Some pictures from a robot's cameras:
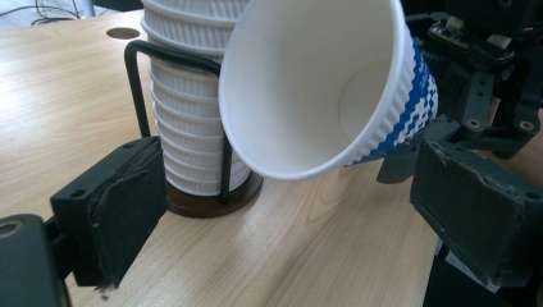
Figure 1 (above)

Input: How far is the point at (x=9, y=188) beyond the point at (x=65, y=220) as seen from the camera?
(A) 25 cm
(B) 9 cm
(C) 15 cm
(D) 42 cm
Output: (C)
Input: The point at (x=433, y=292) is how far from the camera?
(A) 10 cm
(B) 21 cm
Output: (B)
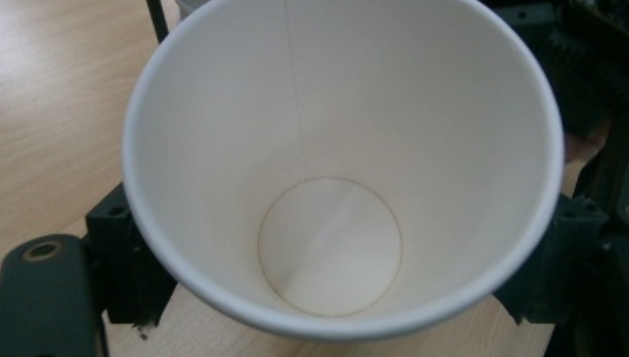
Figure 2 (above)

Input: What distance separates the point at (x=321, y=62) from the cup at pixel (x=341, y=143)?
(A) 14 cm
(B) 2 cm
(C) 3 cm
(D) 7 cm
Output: (C)
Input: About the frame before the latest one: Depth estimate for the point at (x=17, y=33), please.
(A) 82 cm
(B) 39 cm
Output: (B)
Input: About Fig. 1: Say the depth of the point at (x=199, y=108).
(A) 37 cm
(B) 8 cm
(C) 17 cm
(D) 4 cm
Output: (C)
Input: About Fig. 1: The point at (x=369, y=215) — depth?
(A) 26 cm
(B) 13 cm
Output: (A)
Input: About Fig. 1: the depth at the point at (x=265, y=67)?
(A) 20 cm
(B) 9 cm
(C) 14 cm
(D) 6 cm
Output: (C)
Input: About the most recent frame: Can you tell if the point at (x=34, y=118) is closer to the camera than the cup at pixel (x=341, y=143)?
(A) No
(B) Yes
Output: (A)
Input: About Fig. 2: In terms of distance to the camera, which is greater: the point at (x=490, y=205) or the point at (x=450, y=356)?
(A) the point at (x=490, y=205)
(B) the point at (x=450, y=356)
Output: (B)
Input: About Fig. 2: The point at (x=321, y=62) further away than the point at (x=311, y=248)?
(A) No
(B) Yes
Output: (A)
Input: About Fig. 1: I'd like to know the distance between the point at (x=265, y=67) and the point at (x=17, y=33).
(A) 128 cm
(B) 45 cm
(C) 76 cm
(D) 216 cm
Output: (B)
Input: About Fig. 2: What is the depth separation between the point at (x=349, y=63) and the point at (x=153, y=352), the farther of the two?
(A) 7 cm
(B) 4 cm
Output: (A)
